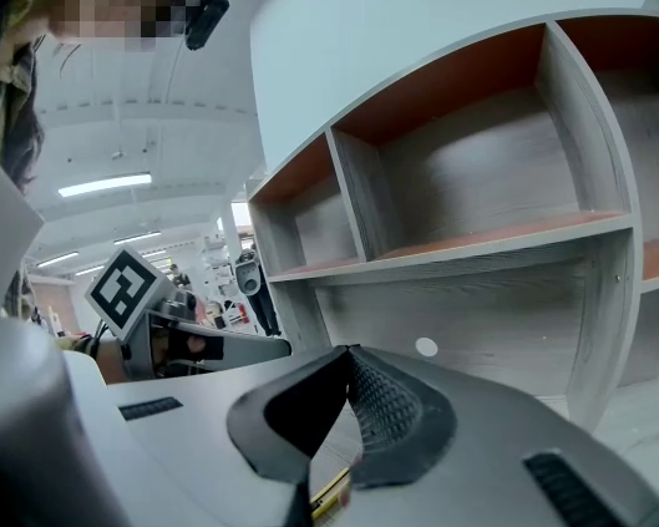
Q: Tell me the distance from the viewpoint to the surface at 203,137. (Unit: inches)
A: 72.9 inches
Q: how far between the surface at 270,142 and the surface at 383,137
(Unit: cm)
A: 43.9 centimetres
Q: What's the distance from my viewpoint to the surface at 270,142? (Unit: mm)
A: 554 millimetres
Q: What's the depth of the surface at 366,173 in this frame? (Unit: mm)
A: 280 millimetres
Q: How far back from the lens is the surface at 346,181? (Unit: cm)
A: 24.3 centimetres
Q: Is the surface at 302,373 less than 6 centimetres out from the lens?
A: No
